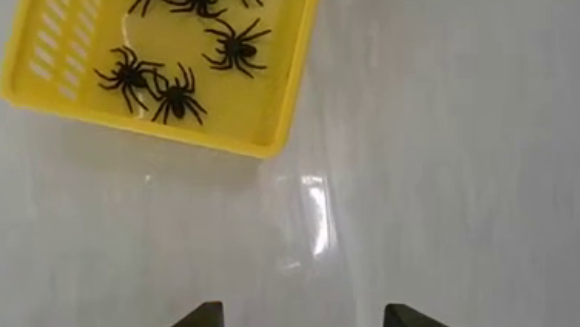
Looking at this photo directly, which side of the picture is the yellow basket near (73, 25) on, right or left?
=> left
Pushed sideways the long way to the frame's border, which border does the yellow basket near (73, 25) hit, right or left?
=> right
